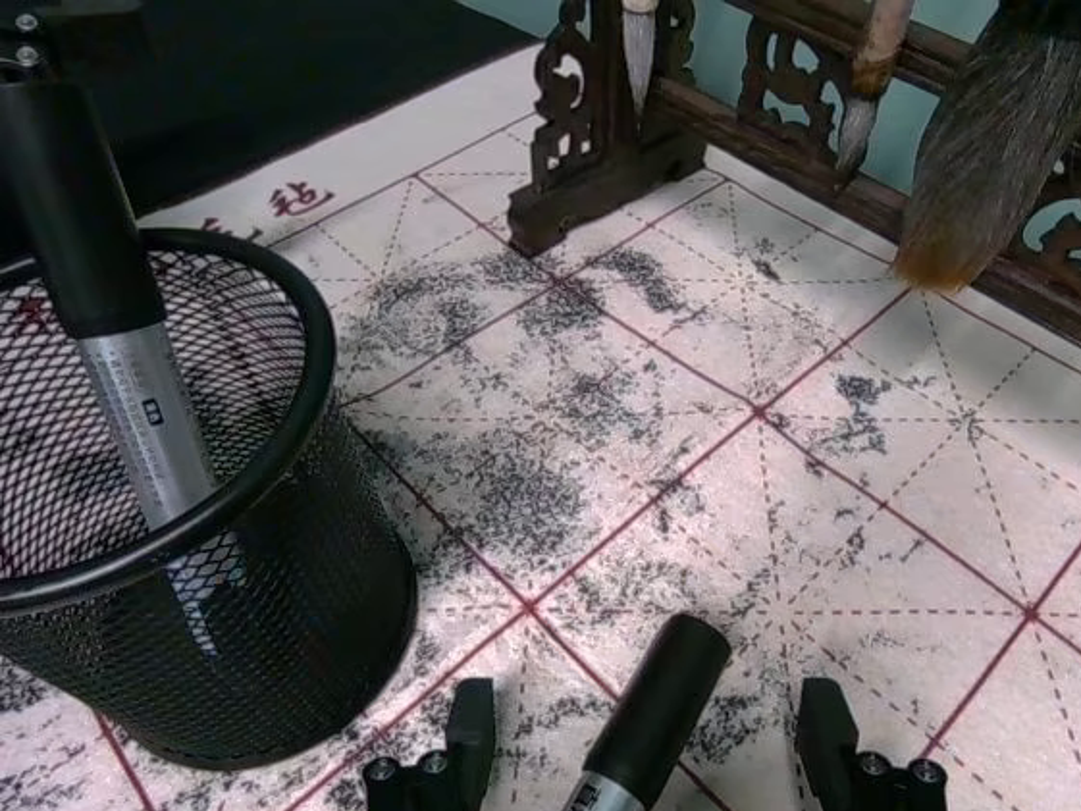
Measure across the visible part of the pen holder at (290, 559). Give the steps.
True size ≈ 12.4 cm
Edges: (207, 234), (207, 767)
Size in the image = 767 − 234 = 533 px
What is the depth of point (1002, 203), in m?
0.17
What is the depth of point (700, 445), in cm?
24.6
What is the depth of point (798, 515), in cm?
23.0
